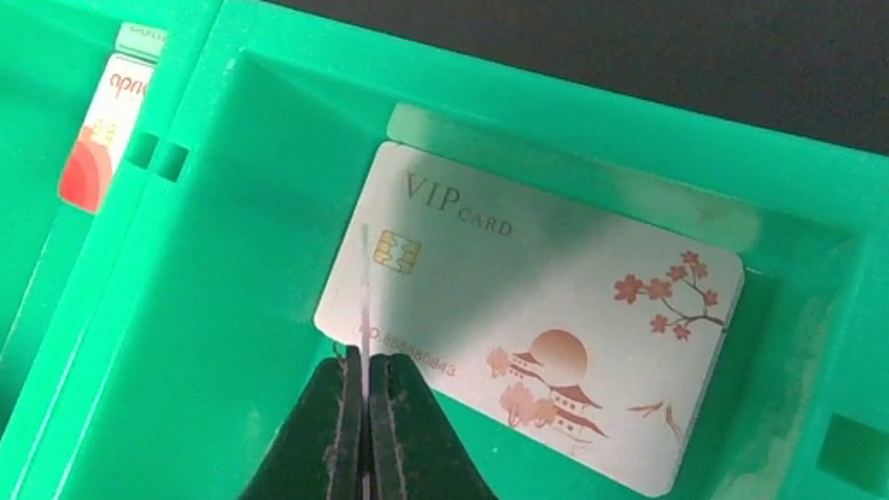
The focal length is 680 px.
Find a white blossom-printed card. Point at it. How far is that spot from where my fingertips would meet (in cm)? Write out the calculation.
Where the fingertips would meet: at (366, 392), depth: about 9.6 cm
White blossom-printed card: at (544, 319), depth: about 15.3 cm
Forward = object depth - fingertip depth = 15.3 - 9.6 = 5.7 cm
Right of the fingertips: about 4.2 cm
Down from the fingertips: about 0.4 cm
Distance = sqrt(forward^2 + right^2 + down^2) = sqrt(5.7^2 + 4.2^2 + 0.4^2) = 7.1 cm
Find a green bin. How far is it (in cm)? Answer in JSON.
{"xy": [235, 87], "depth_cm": 12.8}
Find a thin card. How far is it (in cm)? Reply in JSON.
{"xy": [366, 293], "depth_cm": 17.1}
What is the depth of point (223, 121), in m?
0.13
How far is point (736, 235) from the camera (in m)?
0.12
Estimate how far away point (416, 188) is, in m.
0.17
